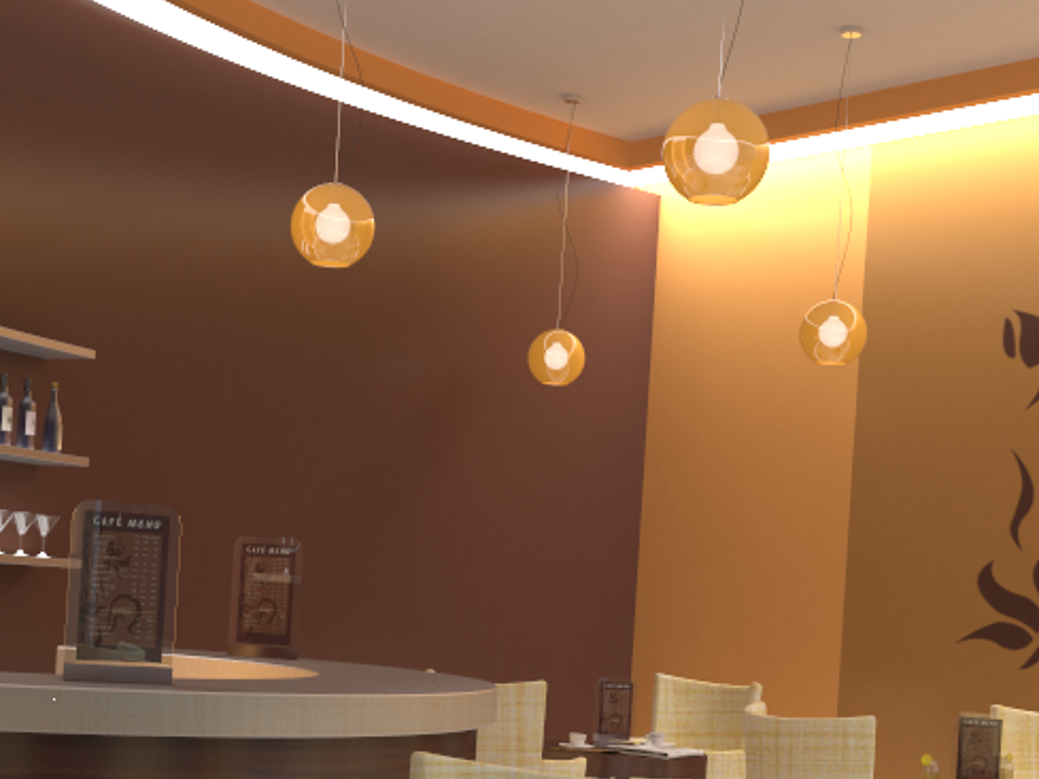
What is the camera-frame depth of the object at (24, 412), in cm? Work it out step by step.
Opposite edges: (29, 378), (24, 448)
Real size parallel to the image plane ≈ 28.1 cm
Size in the image = √((29 - 24)² + (448 - 378)²) = 70 px
Focal length ≈ 1880 px
Depth = focal length × real size / size in the image = 1880 × 28.1 / 70 = 754.7 cm
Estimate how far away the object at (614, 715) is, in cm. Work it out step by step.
Opposite edges: (610, 678), (607, 745)
Real size parallel to the image plane ≈ 31.6 cm
Size in the image = √((610 - 607)² + (745 - 678)²) = 67 px
Depth = focal length × real size / size in the image = 1880 × 31.6 / 67 = 886.7 cm
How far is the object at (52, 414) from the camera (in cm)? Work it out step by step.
Opposite edges: (53, 381), (53, 452)
Real size parallel to the image plane ≈ 29.4 cm
Size in the image = 452 - 381 = 71 px
Depth = focal length × real size / size in the image = 1880 × 29.4 / 71 = 778.5 cm
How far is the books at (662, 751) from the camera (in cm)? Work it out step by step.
Opposite edges: (610, 746), (706, 755)
Real size parallel to the image plane ≈ 45.0 cm
Size in the image = √((706 - 610)² + (755 - 746)²) = 96 px
Depth = focal length × real size / size in the image = 1880 × 45.0 / 96 = 881.2 cm
